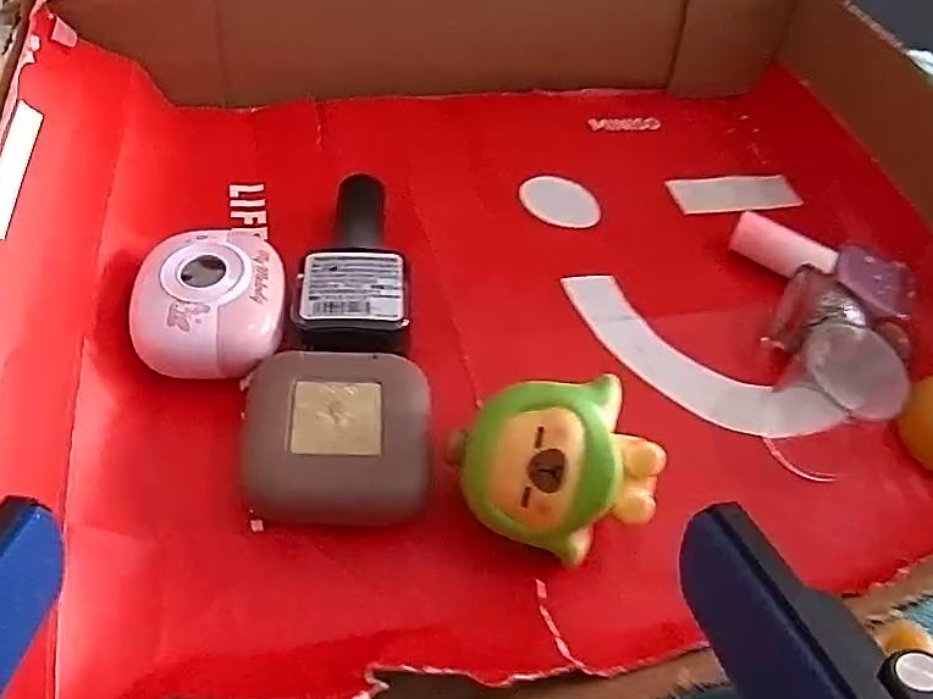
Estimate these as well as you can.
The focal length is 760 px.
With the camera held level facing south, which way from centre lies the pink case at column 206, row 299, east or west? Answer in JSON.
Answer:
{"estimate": "east"}
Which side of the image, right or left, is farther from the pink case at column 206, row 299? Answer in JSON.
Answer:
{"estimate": "right"}
